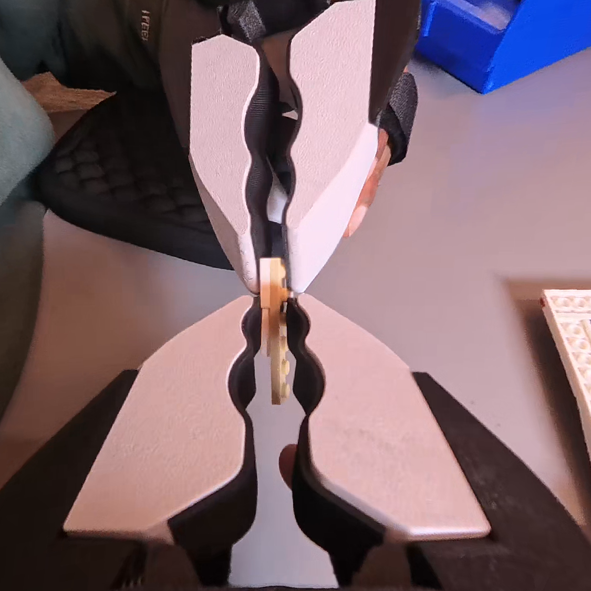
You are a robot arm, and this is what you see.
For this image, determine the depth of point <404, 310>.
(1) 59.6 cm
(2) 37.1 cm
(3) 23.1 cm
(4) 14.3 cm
3
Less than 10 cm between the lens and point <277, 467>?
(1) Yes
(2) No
2
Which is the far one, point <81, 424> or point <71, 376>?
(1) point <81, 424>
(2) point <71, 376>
2
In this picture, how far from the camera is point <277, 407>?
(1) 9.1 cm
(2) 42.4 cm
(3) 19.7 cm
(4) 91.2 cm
3
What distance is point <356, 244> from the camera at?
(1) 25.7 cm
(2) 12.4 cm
1
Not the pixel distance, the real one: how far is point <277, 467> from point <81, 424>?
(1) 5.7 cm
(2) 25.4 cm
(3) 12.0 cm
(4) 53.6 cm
3
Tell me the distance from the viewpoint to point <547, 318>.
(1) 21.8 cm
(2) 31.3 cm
1
